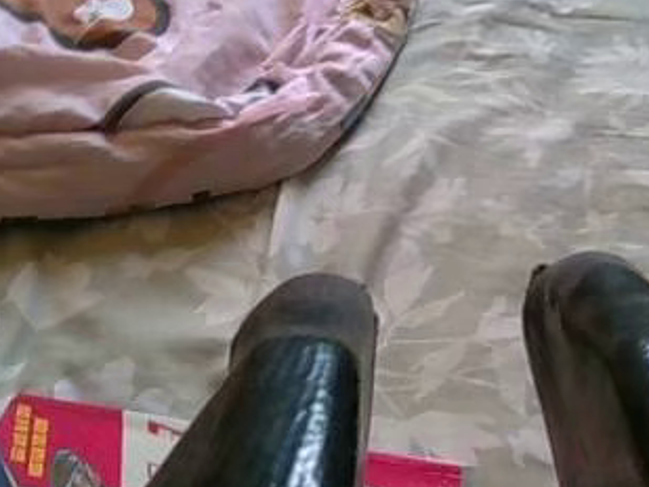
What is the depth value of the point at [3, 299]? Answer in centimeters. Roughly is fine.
Roughly 46 cm from the viewpoint.
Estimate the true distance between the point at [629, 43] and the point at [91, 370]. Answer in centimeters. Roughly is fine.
Close to 45 cm.
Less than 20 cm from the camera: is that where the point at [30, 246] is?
no
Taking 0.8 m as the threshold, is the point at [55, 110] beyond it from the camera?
no
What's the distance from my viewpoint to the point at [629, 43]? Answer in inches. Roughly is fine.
It's about 25 in away.
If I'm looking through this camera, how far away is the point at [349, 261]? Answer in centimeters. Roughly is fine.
It's roughly 48 cm from the lens.
